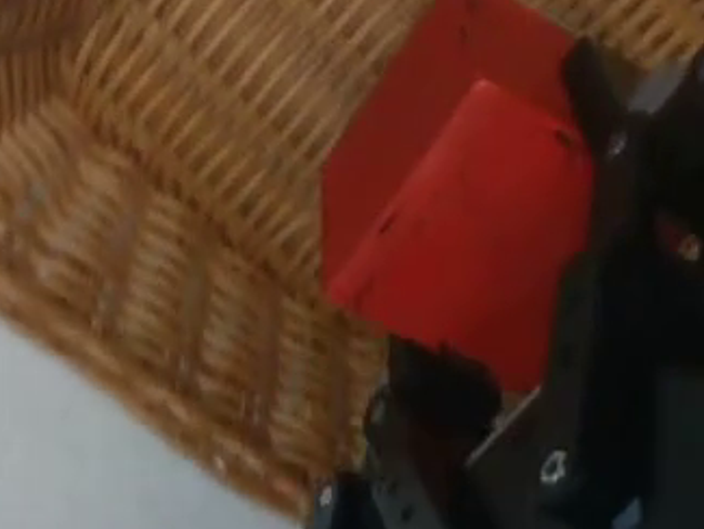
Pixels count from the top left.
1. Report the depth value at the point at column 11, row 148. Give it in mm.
The point at column 11, row 148 lies at roughly 324 mm from the camera.
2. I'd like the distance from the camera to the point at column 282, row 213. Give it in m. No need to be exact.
In this image, the depth of the point at column 282, row 213 is roughly 0.35 m.
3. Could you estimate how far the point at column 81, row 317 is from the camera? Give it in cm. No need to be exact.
The depth of the point at column 81, row 317 is 32 cm.
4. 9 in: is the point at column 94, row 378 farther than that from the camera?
yes
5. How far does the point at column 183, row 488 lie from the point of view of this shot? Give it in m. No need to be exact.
Relative to the camera, the point at column 183, row 488 sits at a depth of 0.41 m.
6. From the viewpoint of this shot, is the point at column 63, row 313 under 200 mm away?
no
